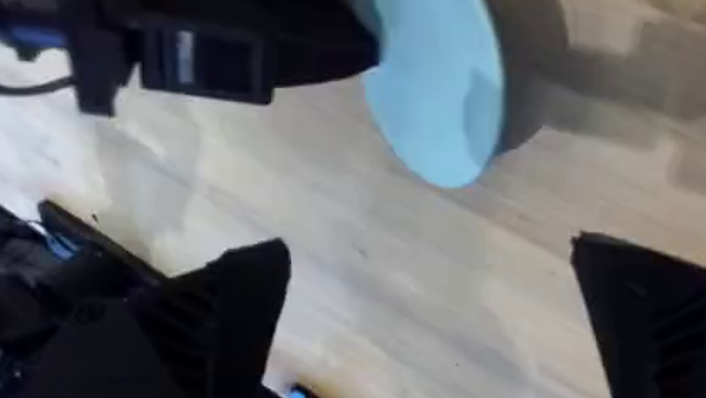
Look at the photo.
(1) What is the depth value of the pale light blue plate @ (432, 51)?
Solution: About 27.1 centimetres.
(2) What is the depth value of point (39, 348)?
Solution: About 54.8 centimetres.
(3) What is the depth value of point (363, 93)?
Solution: About 34.1 centimetres.
(4) What is the depth value of point (55, 38)?
Solution: About 28.2 centimetres.
(5) What is the depth value of point (366, 195)?
Solution: About 38.0 centimetres.
(6) What is the depth value of point (139, 376)?
Solution: About 12.8 centimetres.
(7) Determine whether point (356, 275) is positioned at a distance of less than 74 centimetres from the camera. Answer yes or no.
Solution: Yes.
(8) Depth to point (552, 332), please.
Solution: About 34.1 centimetres.
